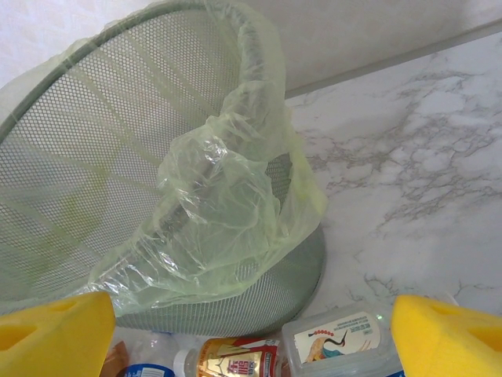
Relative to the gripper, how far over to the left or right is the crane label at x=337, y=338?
right by 78 mm

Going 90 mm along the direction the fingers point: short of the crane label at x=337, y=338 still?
yes

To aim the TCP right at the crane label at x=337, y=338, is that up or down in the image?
down

